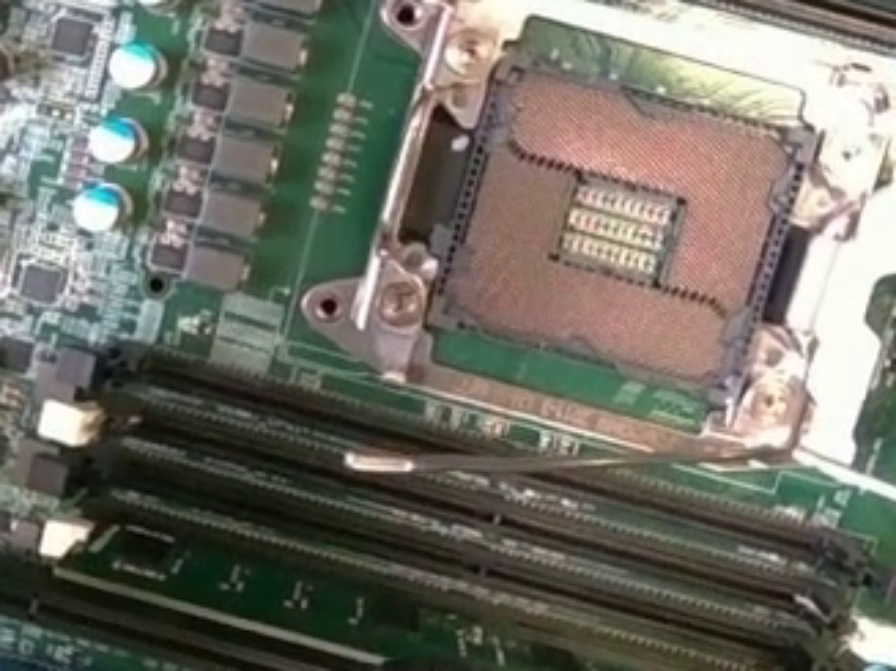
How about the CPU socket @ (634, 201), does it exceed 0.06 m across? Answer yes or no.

yes

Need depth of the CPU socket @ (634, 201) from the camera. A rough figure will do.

0.20 m

